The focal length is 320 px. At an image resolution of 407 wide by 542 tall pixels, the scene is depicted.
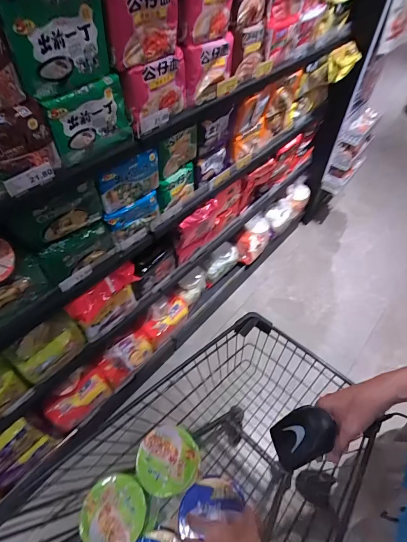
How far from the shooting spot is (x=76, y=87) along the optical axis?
1.915ft

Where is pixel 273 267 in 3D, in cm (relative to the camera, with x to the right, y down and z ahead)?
(40.0, -2.2, 180.9)

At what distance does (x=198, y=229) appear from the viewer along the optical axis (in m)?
1.09

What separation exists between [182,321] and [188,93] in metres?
0.90

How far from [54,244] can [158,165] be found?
328mm

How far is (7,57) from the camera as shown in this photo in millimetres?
489

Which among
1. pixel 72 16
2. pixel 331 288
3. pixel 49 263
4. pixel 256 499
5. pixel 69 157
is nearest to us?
pixel 72 16

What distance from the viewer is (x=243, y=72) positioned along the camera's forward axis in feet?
3.00

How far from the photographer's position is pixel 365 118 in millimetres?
1658

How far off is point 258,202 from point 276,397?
0.92 m

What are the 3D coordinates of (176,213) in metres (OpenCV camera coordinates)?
(-0.087, -0.186, 1.014)

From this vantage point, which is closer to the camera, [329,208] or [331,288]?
[331,288]

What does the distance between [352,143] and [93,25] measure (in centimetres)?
142.9

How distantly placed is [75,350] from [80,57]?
0.77 metres

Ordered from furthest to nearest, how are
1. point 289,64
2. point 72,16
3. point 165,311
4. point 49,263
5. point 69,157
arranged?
point 165,311
point 289,64
point 49,263
point 69,157
point 72,16

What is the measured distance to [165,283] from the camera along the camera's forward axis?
1.19 m

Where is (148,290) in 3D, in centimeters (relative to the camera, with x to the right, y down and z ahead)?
(-19.9, 7.0, 113.3)

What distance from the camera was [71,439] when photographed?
111.6cm

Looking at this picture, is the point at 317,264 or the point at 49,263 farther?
the point at 317,264

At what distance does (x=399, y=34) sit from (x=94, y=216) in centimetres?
149.4

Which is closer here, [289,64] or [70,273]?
[70,273]

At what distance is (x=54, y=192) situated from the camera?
64.9 centimetres

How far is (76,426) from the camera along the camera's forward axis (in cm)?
113.0
